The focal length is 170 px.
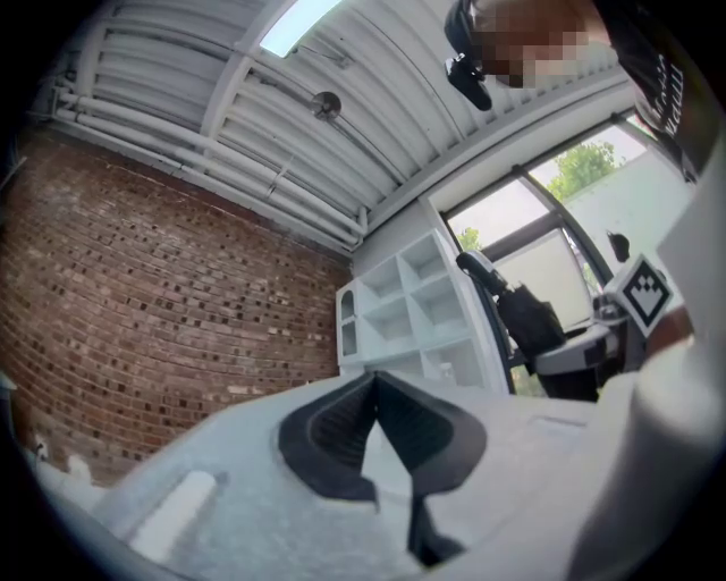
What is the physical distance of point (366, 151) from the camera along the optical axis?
4.287 feet

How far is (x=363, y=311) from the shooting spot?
1.213 metres

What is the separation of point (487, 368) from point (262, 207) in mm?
1839

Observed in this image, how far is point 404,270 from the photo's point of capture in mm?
1048

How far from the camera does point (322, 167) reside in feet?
4.477

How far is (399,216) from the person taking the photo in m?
1.677

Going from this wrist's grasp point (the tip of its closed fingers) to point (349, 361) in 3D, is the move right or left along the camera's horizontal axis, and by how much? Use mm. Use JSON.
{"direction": "left", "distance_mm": 144}

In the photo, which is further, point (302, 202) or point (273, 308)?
point (302, 202)

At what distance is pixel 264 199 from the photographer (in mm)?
1215

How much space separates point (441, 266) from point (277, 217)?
1478 millimetres

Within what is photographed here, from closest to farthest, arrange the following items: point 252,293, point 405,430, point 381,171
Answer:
1. point 405,430
2. point 252,293
3. point 381,171

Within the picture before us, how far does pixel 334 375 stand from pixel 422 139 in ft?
7.083

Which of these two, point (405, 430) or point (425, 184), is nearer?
point (405, 430)

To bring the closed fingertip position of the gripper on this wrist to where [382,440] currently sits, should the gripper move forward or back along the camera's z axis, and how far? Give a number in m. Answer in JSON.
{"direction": "forward", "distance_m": 0.595}

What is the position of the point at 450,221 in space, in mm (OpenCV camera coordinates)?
(825, -667, 1584)

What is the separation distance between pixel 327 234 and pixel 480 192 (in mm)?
1591

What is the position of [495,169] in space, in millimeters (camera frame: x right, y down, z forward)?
(1153, -1085, 1175)

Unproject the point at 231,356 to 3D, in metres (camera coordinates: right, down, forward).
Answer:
(-0.816, 0.413, 0.812)

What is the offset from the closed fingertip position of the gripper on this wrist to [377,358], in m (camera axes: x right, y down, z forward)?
(0.038, 0.375, 0.879)

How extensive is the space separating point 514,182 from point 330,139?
1.719m

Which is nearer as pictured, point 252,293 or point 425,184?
point 252,293

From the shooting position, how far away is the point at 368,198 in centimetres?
172.6

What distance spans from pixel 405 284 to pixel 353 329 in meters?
0.504

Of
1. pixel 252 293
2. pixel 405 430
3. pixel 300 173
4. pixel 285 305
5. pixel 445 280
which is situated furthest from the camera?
pixel 300 173

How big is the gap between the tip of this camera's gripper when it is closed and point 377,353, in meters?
1.102

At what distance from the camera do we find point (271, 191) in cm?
116.2

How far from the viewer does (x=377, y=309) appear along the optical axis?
111.8cm
